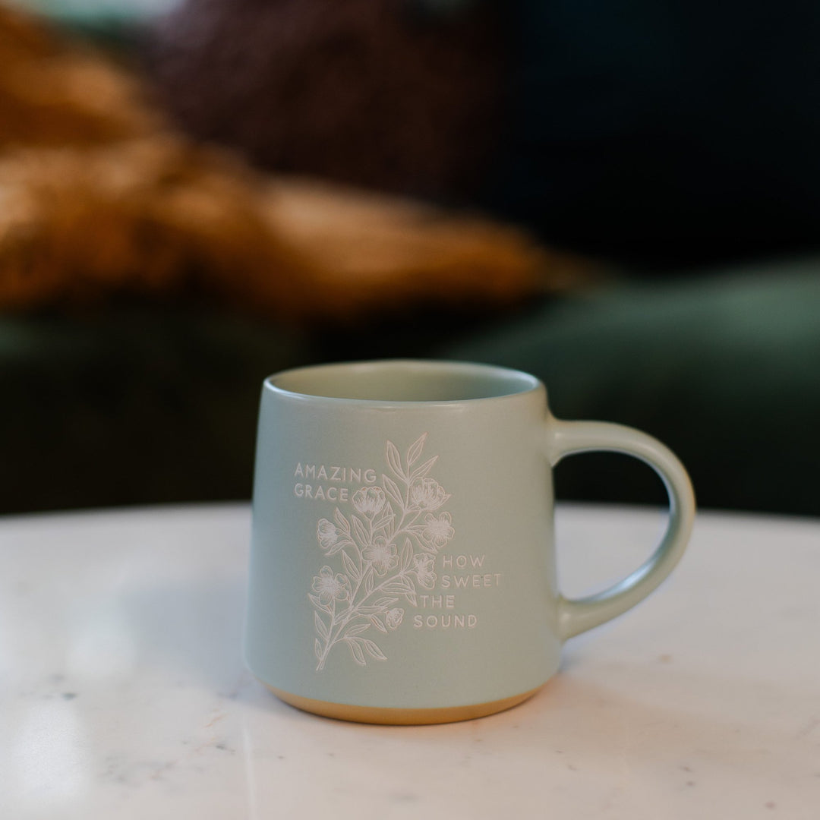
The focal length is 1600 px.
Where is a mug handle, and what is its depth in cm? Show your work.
Position in the image: (670, 540)
Endpoints: (624, 611), (626, 427)
Span in pixels = sqrt((626 - 624)^2 + (611 - 427)^2) = 184 px
True span ≈ 5.3 cm
Depth = focal length * true span / span in pixels = 1600 * 5.3 / 184 = 46.1 cm
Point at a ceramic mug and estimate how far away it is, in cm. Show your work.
Position in the image: (422, 538)
Endpoints: (248, 600), (668, 452)
Span in pixels = sqrt((668 - 248)^2 + (600 - 452)^2) = 445 px
True span ≈ 12.0 cm
Depth = focal length * true span / span in pixels = 1600 * 12.0 / 445 = 43.1 cm
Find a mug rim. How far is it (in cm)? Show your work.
Position in the image: (408, 366)
Endpoints: (263, 383), (541, 383)
Span in pixels = 541 - 263 = 278 px
True span ≈ 8.4 cm
Depth = focal length * true span / span in pixels = 1600 * 8.4 / 278 = 48.3 cm
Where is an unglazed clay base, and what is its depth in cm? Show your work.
Position in the image: (401, 714)
Endpoints: (266, 684), (531, 696)
Span in pixels = sqrt((531 - 266)^2 + (696 - 684)^2) = 265 px
True span ≈ 7.2 cm
Depth = focal length * true span / span in pixels = 1600 * 7.2 / 265 = 43.5 cm
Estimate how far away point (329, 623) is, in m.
0.43
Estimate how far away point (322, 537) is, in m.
0.43
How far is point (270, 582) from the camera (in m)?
0.44
